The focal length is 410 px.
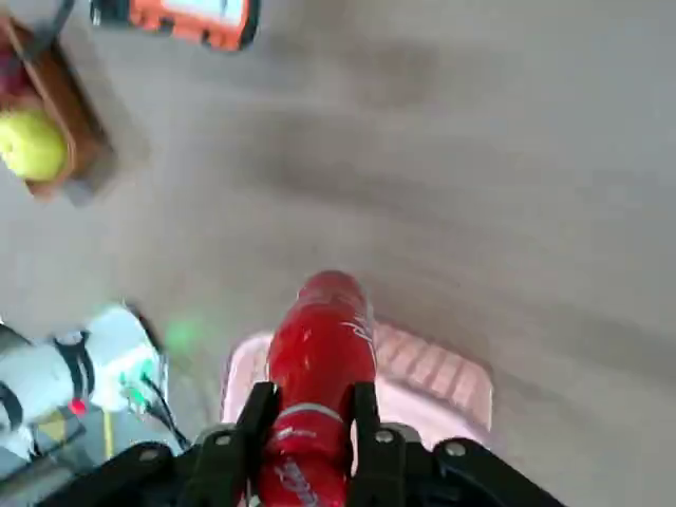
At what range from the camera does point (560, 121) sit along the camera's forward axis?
39.7cm

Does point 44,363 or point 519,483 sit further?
point 44,363

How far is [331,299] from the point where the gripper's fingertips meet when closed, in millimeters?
57

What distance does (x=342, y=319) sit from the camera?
0.185m

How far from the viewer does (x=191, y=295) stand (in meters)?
0.708

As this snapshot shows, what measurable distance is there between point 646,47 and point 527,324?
0.939 ft

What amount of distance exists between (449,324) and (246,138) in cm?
37.0

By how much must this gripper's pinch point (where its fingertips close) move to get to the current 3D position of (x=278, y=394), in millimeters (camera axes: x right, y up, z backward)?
(-13, 5, 9)

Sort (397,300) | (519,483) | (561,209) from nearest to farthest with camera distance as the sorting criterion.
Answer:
(519,483)
(561,209)
(397,300)

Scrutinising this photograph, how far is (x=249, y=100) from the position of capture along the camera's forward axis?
0.553 meters

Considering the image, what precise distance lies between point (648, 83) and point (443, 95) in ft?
0.595

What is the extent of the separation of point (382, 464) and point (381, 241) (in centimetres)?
42.9

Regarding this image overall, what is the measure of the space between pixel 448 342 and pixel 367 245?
0.159 m

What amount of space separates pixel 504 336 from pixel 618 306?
11.9 cm

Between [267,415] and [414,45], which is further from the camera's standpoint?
[414,45]

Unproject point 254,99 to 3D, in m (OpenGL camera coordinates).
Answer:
(-0.115, 0.210, -0.550)

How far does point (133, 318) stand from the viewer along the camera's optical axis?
0.783 m

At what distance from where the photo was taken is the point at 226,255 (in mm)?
645

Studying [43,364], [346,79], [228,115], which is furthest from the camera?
[43,364]

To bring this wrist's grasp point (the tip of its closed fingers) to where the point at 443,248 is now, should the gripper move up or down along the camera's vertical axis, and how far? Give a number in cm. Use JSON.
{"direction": "up", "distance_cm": 6.2}

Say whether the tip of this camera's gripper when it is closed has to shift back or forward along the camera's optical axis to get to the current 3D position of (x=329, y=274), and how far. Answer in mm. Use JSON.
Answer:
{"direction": "forward", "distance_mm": 86}

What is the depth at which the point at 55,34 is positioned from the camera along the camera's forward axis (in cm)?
69.3

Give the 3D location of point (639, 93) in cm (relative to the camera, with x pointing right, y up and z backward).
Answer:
(26.9, 14.5, -36.4)

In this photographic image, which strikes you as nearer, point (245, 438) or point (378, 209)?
point (245, 438)

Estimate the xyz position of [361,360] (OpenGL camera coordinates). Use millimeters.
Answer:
(9, -43, -169)

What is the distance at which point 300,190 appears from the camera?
0.553 meters

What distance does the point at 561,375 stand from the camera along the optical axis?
0.457 m
